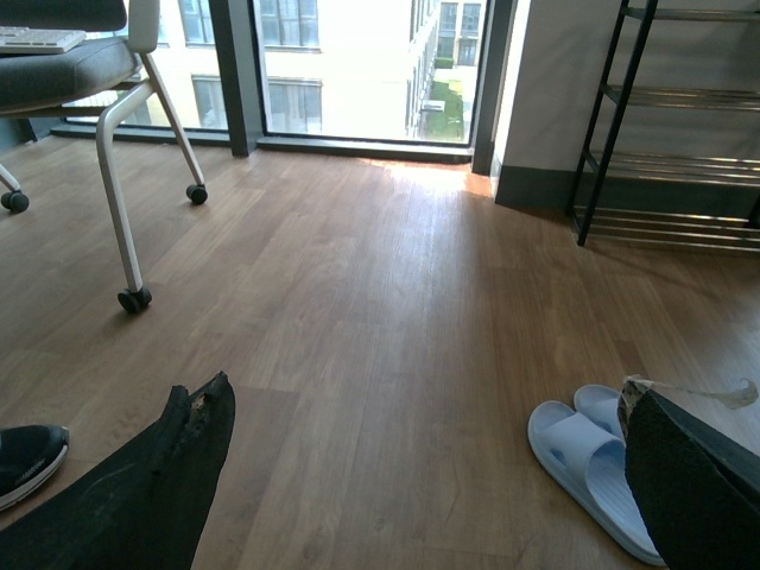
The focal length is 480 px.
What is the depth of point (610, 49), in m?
1.094
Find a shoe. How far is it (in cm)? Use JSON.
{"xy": [32, 450], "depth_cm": 62.7}
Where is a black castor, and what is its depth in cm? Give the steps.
Location: (133, 303)
Endpoints: (122, 305), (150, 292)
Size in pixels = sqrt((150 - 122)^2 + (305 - 292)^2) = 31 px
Actual size: about 5.6 cm
Depth = focal length * actual size / size in pixels = 480 * 5.6 / 31 = 86.7 cm
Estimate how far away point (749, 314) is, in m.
0.958
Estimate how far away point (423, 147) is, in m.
1.687
